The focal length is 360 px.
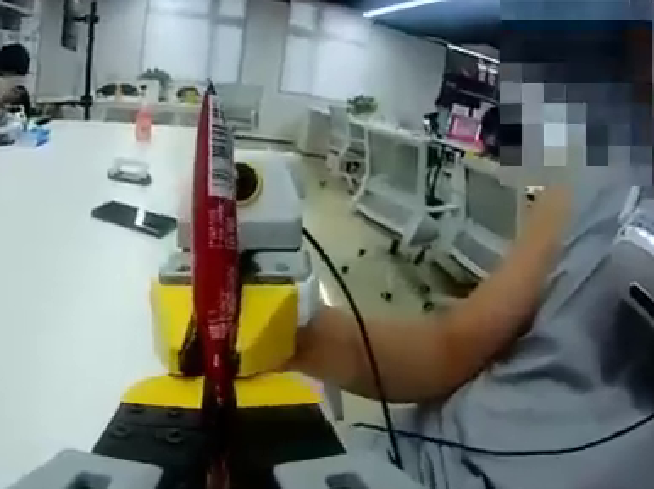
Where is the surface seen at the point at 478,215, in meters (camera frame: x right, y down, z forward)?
(0.795, -0.123, 1.729)

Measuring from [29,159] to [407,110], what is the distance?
5627mm

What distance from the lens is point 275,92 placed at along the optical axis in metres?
4.851

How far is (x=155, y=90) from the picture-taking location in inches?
115.12

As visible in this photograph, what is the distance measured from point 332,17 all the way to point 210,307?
18.722 feet

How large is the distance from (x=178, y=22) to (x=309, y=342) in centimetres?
529.0

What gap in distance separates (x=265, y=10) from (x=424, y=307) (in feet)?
15.040

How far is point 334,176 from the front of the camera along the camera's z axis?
14.310 feet

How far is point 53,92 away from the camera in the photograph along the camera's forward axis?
11.293ft

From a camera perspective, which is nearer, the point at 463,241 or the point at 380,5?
the point at 463,241

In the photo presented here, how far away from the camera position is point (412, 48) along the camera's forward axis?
17.077 ft

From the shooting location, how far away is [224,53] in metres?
4.416

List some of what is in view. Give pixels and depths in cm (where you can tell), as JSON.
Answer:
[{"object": "dark phone", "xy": [136, 217], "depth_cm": 60.8}, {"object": "thin red coffee pouch", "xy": [214, 200], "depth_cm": 10.8}, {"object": "person", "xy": [581, 352]}]

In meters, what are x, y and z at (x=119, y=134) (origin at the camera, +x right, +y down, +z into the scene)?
(-0.860, -0.461, 1.265)

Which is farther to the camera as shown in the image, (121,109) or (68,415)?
(121,109)

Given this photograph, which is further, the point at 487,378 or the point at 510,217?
the point at 510,217

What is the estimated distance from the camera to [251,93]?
4.188m

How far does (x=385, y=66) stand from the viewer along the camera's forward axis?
5197 millimetres
